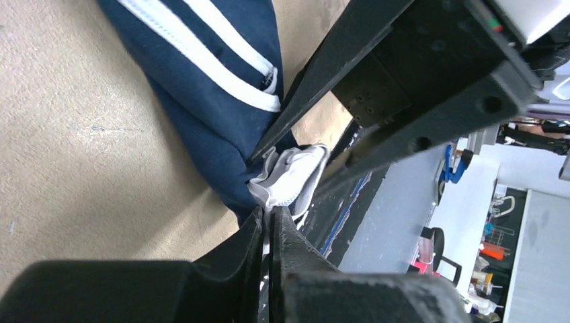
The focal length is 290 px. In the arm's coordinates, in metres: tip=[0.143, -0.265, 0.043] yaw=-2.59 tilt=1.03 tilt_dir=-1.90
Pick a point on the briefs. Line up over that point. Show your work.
Briefs: at (208, 101)
Going straight down, the gripper lands at: (222, 195)
Offset right in the picture ≈ -0.025 m
Offset up in the picture ≈ 0.057 m
Picture right, in the arm's axes = (cos(yaw), sin(yaw)) = (cos(-2.59), sin(-2.59)) = (-0.852, -0.524)
Picture up, in the arm's axes = (-sin(yaw), cos(yaw)) = (0.524, -0.852)
Move = offset right × picture right + offset up × picture up = -0.025 × (-0.852, -0.524) + 0.057 × (0.524, -0.852) = (0.051, -0.035) m
Target = tip + move = (0.143, -0.265) + (0.051, -0.035) = (0.194, -0.300) m
Distance to move = √(0.051² + (-0.035)²) = 0.062 m
Lined up before moving (within 0.02 m)? 0.062 ≥ 0.02, so no
